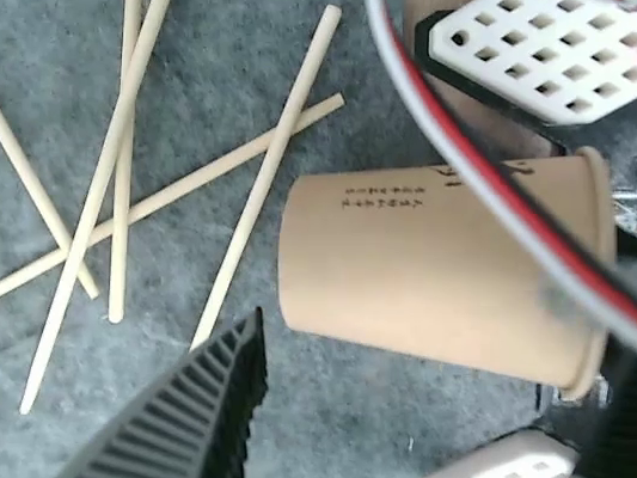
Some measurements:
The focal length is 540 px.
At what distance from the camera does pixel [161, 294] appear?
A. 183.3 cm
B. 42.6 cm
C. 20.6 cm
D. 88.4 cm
C.
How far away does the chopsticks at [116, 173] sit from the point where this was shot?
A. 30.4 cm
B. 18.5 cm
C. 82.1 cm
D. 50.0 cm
B.
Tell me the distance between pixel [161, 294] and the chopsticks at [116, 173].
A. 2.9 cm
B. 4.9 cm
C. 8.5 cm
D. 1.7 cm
B.
